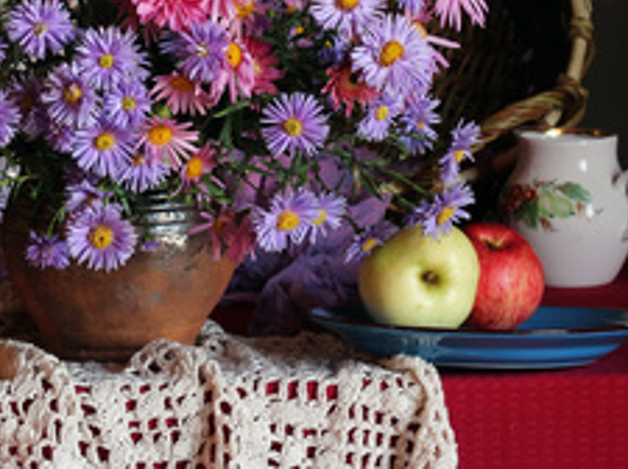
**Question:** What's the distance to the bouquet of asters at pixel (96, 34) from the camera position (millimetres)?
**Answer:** ~1504 mm

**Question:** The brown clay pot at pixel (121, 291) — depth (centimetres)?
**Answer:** ~158.3 cm

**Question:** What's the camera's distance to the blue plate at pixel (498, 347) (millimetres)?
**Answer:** ~1580 mm

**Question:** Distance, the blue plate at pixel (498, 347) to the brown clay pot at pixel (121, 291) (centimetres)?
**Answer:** ~23.2 cm

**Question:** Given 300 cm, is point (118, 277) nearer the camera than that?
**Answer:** yes

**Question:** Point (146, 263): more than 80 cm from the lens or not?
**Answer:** yes

